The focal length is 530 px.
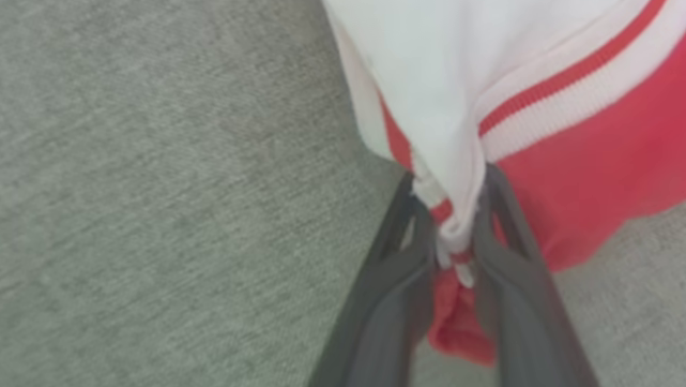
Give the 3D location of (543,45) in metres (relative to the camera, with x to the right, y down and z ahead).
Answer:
(0.042, -0.031, 0.103)

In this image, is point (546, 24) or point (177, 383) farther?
point (177, 383)

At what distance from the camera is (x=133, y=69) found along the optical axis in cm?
12.4

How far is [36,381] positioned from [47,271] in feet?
0.078

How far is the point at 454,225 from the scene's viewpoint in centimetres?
9.1

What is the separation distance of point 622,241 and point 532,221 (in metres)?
0.032

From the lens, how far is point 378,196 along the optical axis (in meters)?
0.123

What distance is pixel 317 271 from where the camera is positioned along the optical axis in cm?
12.6

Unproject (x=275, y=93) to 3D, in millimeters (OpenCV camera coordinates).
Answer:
(-15, -22, 122)

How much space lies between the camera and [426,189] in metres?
0.094

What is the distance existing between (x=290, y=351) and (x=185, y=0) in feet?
0.267

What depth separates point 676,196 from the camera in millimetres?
113

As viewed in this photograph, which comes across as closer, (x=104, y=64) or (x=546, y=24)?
(x=546, y=24)

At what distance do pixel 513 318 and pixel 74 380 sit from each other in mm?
103

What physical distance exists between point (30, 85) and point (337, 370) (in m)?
0.098

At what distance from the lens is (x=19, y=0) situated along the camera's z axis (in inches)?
4.93

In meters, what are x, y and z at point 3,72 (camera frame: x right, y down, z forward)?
(-0.071, -0.026, 0.127)

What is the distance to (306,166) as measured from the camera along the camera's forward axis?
124 millimetres

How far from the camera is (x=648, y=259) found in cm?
12.3
